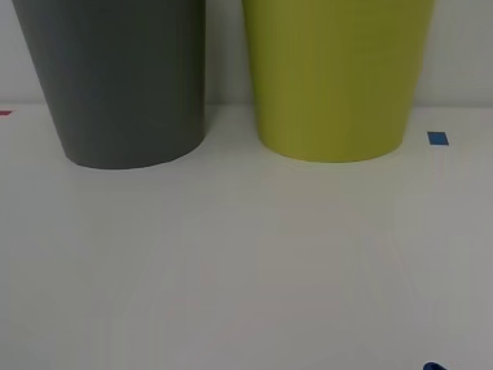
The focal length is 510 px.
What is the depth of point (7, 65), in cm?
68.4
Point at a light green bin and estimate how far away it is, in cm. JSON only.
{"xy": [340, 21], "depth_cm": 42.1}
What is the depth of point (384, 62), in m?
0.45
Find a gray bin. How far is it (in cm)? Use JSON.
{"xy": [114, 35], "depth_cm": 43.3}
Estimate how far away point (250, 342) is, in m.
0.30
